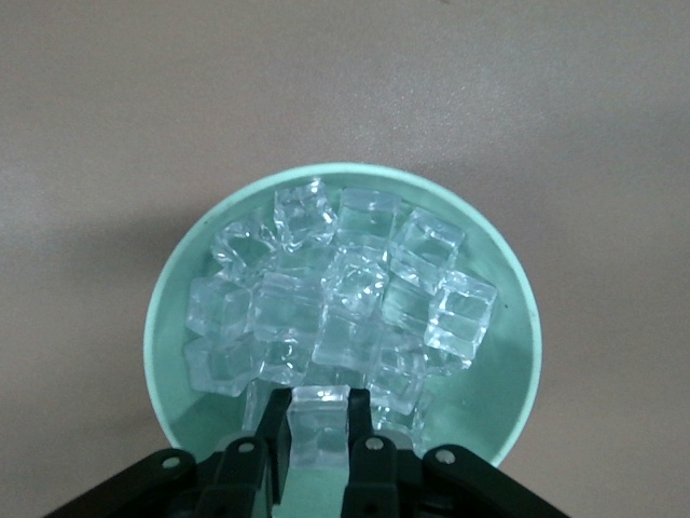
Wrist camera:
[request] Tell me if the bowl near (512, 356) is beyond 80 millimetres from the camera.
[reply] Yes.
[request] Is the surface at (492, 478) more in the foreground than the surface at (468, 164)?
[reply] Yes.
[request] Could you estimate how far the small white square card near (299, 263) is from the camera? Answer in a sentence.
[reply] I don't see any small white square card in this image.
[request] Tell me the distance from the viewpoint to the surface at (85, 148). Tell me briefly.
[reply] Somewhere near 179 millimetres.
